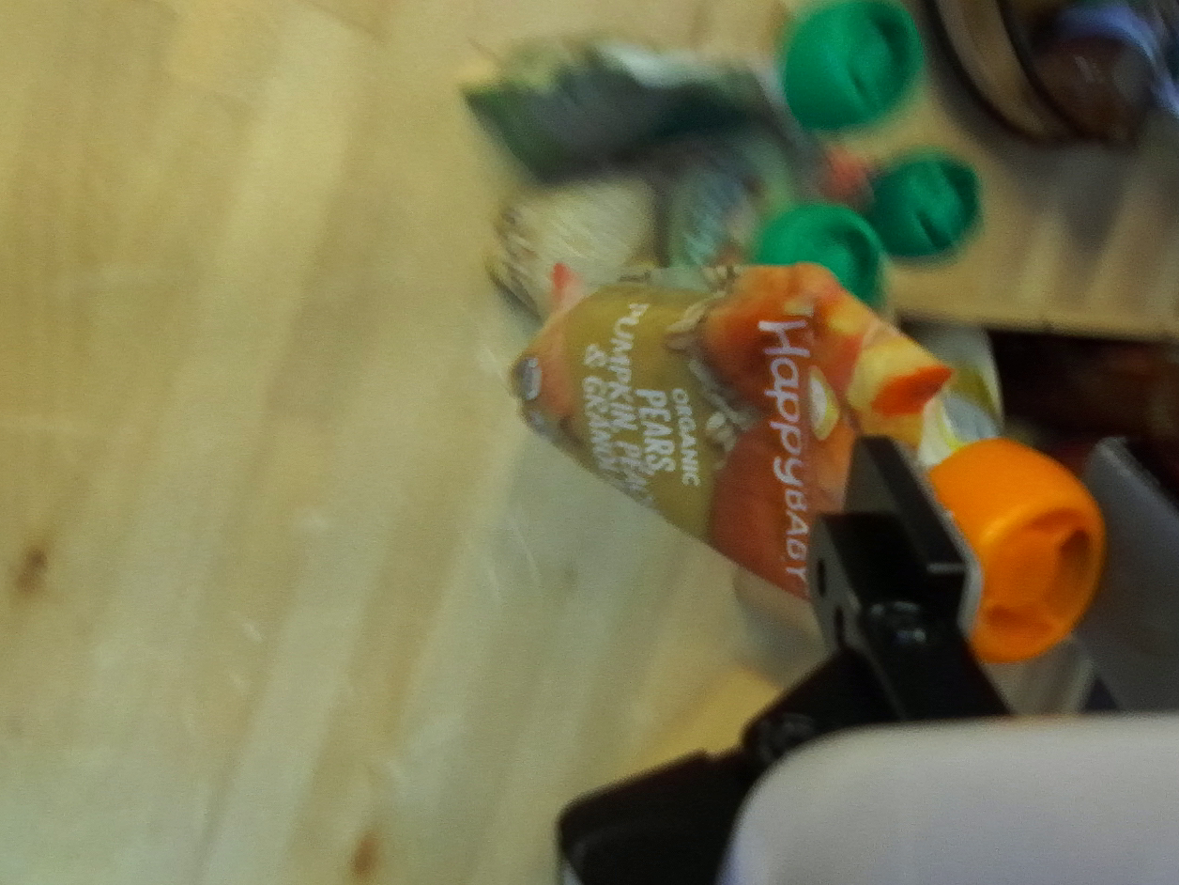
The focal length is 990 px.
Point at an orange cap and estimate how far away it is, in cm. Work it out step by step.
Pixel: (1015, 498)
Edges: (1000, 438), (1052, 646)
Apparent size = √((1052 − 1000)² + (646 − 438)²) = 214 px
Actual size ≈ 3.4 cm
Distance from the camera = focal length × actual size ÷ apparent size = 990 × 3.4 ÷ 214 = 15.7 cm
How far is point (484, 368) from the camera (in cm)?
36.4
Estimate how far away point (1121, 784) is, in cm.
7.4
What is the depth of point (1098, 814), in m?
0.072
